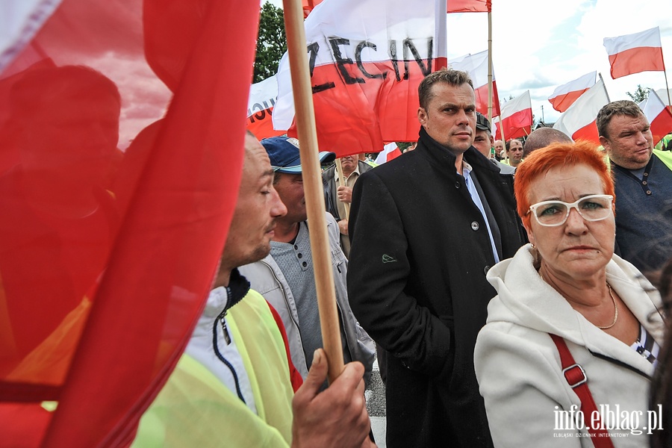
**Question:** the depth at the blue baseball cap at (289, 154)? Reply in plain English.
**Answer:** Roughly 1.80 m.

